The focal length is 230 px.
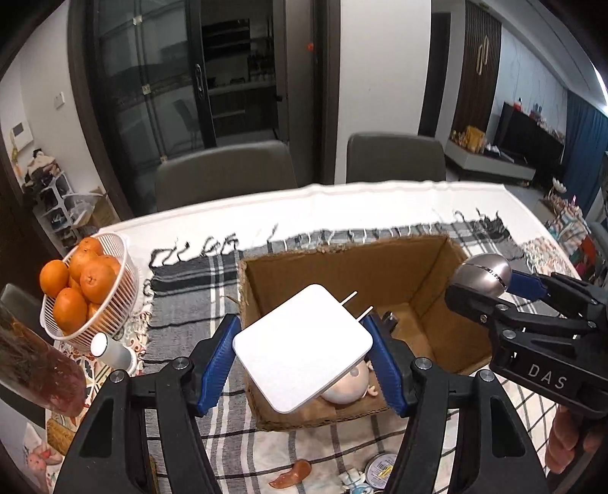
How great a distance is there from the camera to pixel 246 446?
20.9cm

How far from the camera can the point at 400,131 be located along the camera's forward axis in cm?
127.7

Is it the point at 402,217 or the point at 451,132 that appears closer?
the point at 402,217

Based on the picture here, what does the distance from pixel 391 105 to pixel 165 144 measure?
142.1 centimetres

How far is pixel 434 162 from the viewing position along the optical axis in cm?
63.0

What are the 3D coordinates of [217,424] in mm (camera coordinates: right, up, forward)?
(-105, -209, 226)

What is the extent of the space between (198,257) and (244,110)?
2960 millimetres

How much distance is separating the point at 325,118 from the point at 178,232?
1123 mm

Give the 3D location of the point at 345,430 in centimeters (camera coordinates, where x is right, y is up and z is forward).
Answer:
(5.3, -20.8, 22.3)

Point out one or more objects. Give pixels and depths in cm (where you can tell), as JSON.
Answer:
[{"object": "table", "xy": [380, 198], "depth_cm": 53.7}, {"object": "round tin", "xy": [380, 471]}, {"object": "open cardboard box", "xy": [429, 262], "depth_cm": 25.7}]

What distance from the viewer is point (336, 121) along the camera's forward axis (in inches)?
46.58

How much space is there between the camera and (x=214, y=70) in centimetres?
225.4

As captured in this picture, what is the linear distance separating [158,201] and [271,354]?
588 millimetres

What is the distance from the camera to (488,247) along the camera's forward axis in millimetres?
422

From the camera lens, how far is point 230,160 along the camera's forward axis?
52.2 cm

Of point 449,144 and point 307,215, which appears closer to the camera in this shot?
point 307,215

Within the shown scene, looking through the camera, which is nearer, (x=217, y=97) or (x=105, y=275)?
(x=105, y=275)

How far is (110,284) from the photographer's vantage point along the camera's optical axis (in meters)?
0.272
